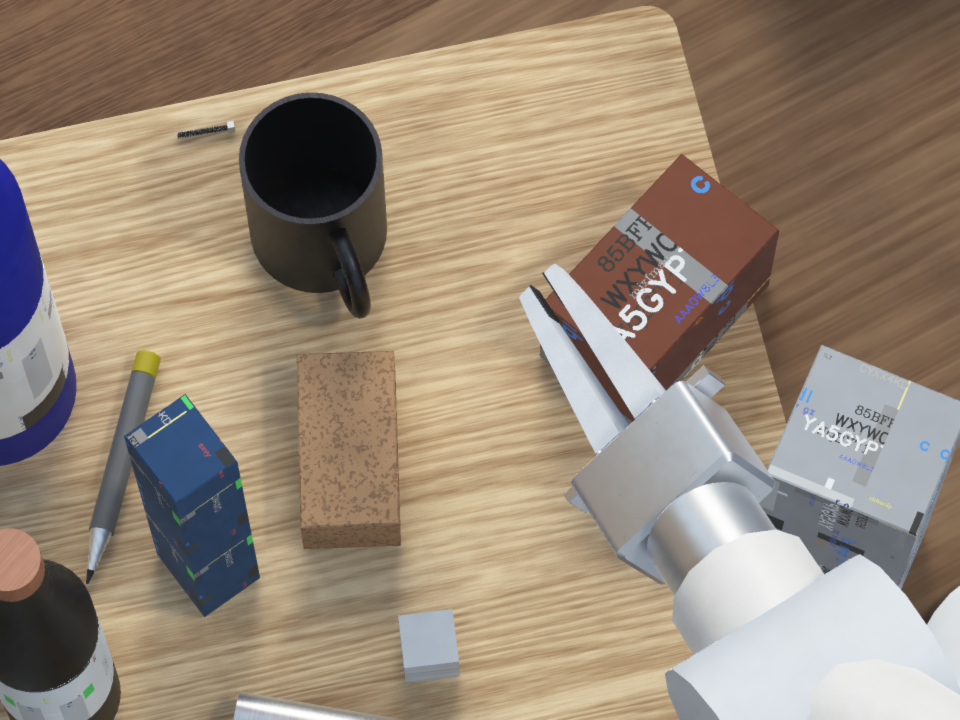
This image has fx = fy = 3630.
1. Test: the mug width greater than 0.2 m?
No.
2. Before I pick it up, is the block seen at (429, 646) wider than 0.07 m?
No.
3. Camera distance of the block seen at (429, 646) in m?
~1.86 m.
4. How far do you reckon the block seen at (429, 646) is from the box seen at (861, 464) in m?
~0.27 m.
